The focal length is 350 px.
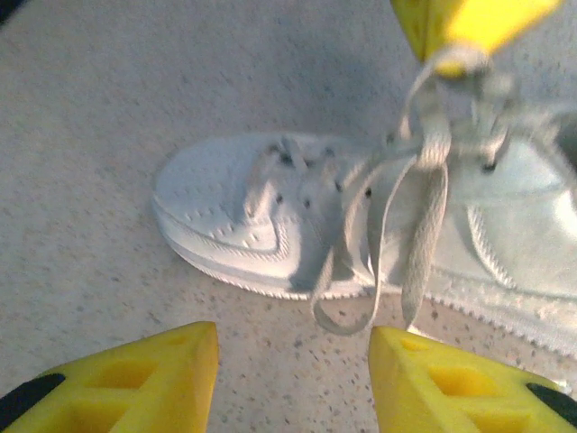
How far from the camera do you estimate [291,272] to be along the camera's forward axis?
0.167 meters

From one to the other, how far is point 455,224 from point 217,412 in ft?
0.498

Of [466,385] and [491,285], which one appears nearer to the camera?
[466,385]

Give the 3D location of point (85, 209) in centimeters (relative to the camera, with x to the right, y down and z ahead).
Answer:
(-15.3, -0.5, 26.1)

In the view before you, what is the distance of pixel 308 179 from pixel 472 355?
0.085 metres

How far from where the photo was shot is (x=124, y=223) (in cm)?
24.9

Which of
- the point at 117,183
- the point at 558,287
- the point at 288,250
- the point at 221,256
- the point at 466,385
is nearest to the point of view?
the point at 466,385

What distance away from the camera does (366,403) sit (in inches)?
6.76

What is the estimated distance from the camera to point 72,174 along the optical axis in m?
0.281

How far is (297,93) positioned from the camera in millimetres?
276

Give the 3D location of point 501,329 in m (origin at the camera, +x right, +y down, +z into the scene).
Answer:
(0.108, 0.057, 0.175)

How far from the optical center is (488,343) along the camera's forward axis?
17.4cm

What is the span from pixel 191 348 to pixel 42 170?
0.951 feet

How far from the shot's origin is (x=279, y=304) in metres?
0.202

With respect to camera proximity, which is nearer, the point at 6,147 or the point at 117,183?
the point at 117,183

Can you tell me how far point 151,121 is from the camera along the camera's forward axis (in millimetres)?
292

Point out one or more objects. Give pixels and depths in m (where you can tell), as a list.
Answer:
- shoe [235,207]: 0.158 m
- lace [436,192]

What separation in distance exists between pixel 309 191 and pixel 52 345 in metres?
0.195
